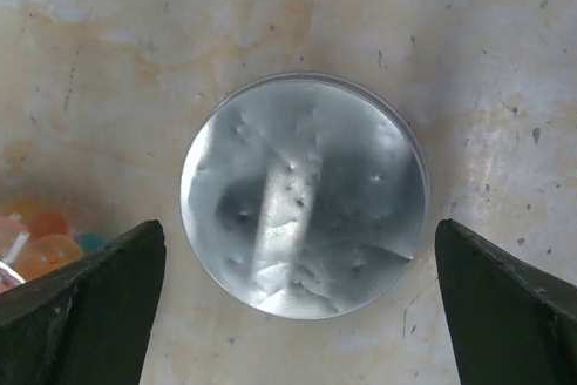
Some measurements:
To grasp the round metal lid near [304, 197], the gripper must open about 8.0cm.
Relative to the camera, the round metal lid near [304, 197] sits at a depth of 16.4cm.
